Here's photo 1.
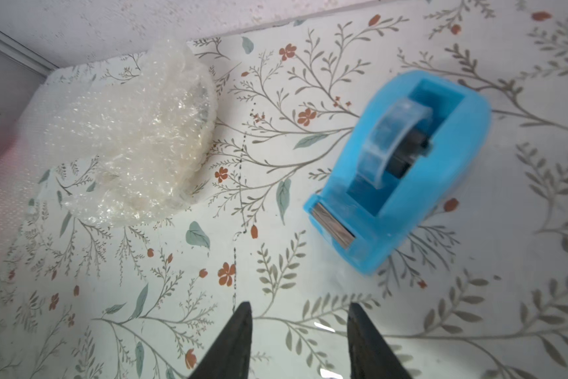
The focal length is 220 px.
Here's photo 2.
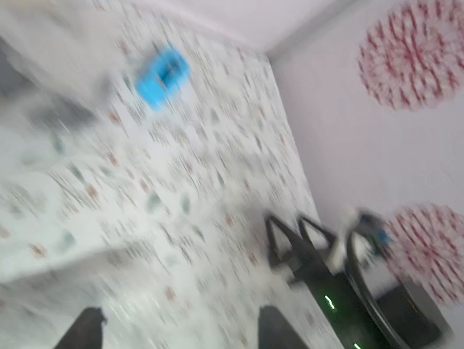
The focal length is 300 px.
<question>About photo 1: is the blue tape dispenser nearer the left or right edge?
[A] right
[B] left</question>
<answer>[A]</answer>
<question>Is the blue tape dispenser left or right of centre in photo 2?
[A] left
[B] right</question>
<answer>[A]</answer>
